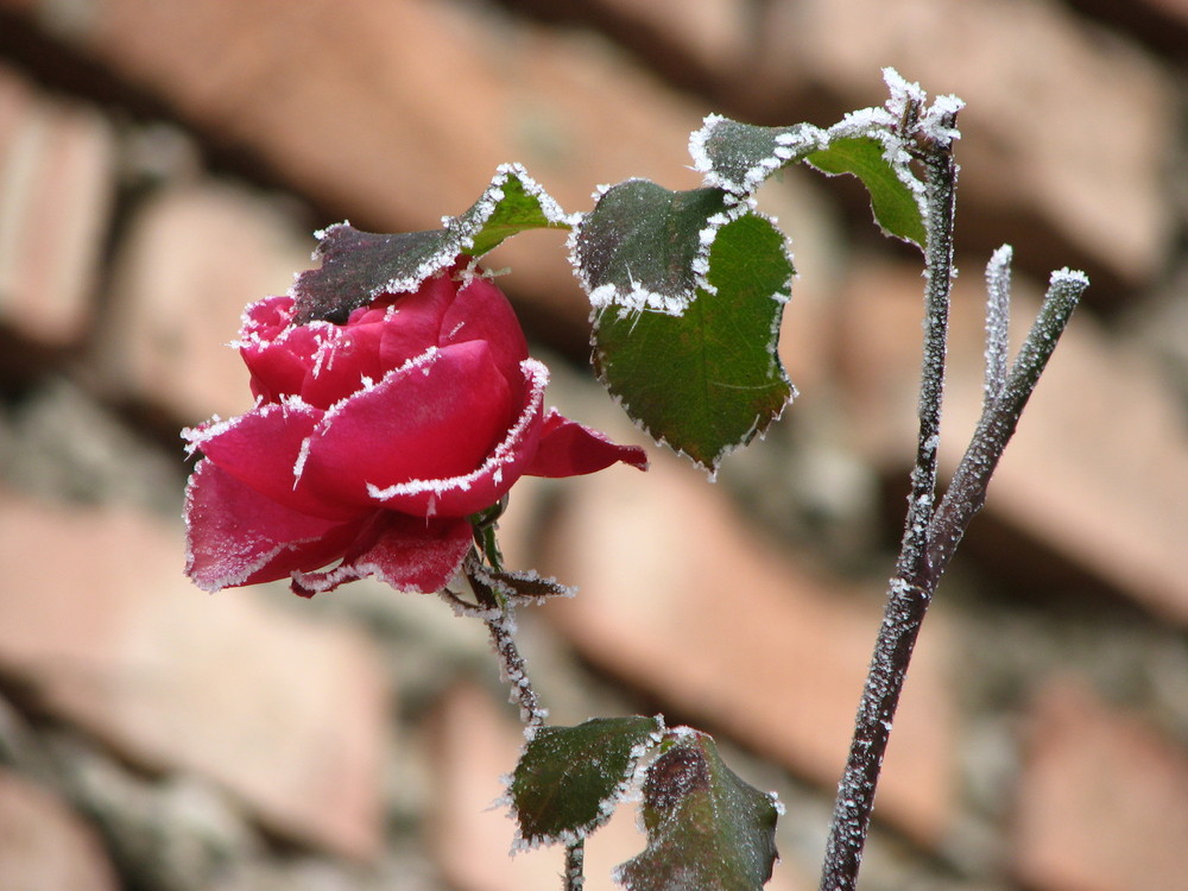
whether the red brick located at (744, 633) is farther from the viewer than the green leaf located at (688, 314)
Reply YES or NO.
YES
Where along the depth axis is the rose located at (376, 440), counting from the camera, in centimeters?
29.1 cm
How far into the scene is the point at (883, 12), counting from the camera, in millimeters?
952 mm
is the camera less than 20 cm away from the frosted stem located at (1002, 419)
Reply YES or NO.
NO
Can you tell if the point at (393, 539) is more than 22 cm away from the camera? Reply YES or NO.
YES
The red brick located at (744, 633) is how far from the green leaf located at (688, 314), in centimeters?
57.9 cm
